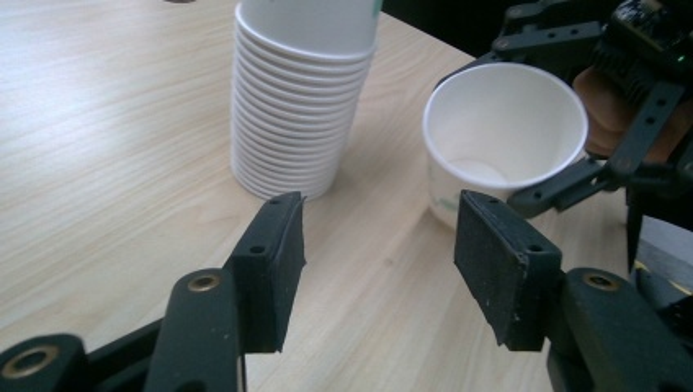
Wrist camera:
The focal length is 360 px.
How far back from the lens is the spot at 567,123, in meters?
Approximately 0.169m.
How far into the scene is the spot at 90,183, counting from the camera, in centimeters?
It's roughly 20.3cm from the lens.
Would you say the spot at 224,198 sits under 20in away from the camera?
yes
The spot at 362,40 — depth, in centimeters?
I'd say 16.8cm.
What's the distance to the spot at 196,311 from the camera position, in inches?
It's 2.5in away.
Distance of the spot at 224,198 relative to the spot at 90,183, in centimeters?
Looks like 7.4cm.
